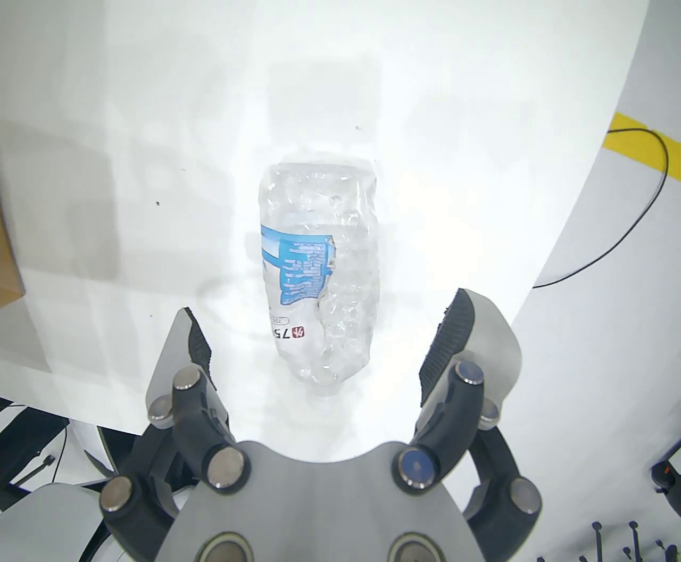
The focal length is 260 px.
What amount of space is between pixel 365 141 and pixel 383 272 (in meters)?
0.093

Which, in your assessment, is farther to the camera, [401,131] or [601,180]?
[601,180]

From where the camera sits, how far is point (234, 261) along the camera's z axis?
201 millimetres

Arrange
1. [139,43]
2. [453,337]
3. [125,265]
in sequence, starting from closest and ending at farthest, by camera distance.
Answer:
1. [453,337]
2. [139,43]
3. [125,265]

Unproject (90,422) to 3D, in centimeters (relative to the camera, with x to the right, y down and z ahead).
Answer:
(-29.3, 16.9, 29.5)

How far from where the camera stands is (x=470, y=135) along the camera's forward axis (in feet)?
0.524

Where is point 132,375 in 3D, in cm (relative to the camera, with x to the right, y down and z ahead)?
(-20.7, 9.7, 26.0)

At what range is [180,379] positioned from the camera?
3.03 inches

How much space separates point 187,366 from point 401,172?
0.162 meters

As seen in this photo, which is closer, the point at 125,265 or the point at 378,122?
the point at 378,122

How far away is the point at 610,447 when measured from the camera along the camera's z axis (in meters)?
1.110

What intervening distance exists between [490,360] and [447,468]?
33 mm

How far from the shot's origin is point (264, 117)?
0.525 ft

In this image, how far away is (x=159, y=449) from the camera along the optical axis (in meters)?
0.071

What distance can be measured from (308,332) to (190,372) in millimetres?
93

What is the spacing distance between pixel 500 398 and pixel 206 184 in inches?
7.89

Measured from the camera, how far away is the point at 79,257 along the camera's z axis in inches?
8.10

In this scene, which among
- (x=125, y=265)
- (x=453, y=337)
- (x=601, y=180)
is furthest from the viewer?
(x=601, y=180)

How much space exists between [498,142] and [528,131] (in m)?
0.020

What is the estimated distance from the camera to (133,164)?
173 millimetres

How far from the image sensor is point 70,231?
19.6 cm

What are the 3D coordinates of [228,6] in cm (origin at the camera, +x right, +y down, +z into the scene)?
(-6.1, -15.9, 13.5)

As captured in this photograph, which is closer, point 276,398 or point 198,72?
point 198,72
